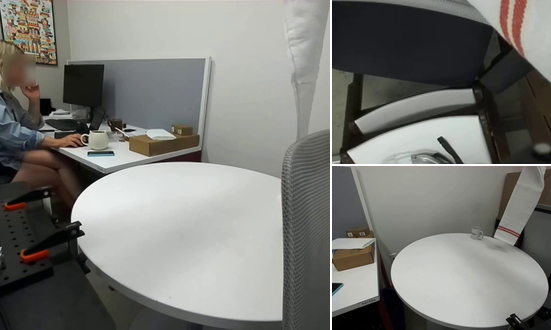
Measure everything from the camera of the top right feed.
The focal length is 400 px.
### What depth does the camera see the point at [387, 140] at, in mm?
About 1396 millimeters from the camera.

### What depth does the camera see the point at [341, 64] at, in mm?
About 1347 millimeters from the camera.

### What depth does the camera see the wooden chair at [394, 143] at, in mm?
About 1408 millimeters from the camera.

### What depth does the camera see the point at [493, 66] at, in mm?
About 1209 millimeters from the camera.

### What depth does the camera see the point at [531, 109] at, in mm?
About 1734 millimeters from the camera.

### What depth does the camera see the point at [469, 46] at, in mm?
About 1314 millimeters from the camera.

